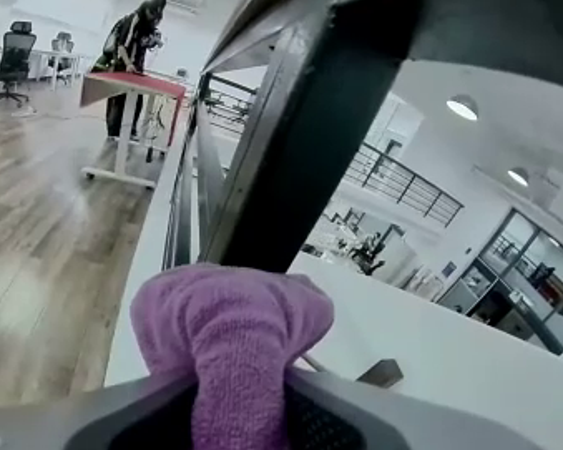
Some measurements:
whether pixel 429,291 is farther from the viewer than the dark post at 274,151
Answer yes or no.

yes

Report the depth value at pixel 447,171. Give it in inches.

237.4

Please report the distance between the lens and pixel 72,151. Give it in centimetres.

177.8

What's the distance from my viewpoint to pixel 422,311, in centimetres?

146.0

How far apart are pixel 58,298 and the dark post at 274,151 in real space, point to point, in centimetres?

114.5

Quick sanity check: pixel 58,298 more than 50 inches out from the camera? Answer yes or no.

no

